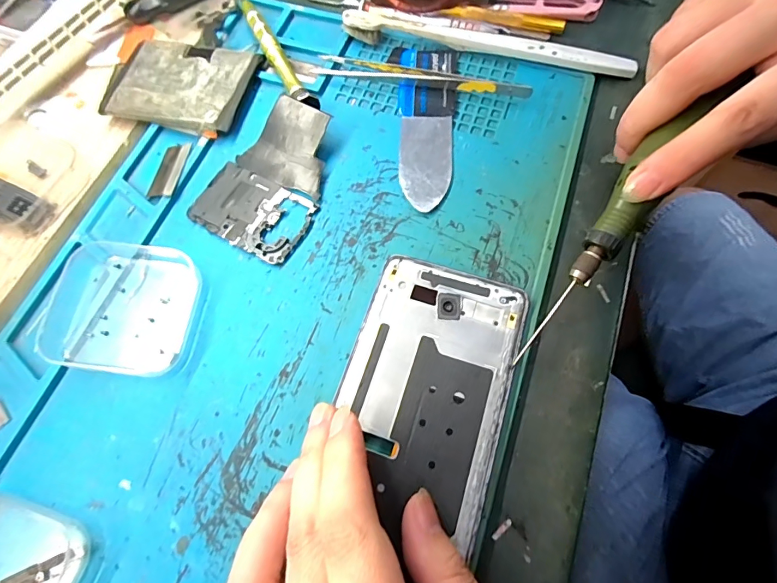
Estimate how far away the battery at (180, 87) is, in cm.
26.4
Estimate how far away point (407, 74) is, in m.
0.254
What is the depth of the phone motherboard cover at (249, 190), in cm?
23.4
